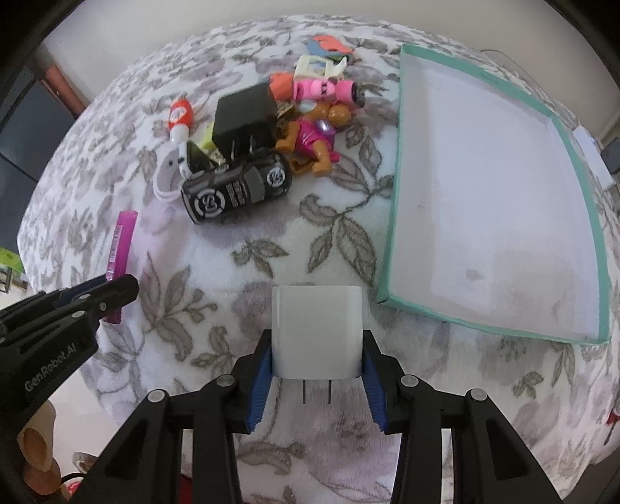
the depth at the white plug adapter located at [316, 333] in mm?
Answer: 99 millimeters
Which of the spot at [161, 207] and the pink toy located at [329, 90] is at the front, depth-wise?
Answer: the pink toy located at [329, 90]
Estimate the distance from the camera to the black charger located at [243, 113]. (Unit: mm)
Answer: 122 millimeters
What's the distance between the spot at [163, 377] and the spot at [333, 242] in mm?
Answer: 147 millimeters
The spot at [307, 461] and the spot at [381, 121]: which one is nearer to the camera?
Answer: the spot at [307, 461]
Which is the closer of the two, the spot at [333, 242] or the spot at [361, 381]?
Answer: the spot at [361, 381]
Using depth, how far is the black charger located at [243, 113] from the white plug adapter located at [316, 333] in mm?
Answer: 137 millimeters
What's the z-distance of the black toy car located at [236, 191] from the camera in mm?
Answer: 126 millimeters
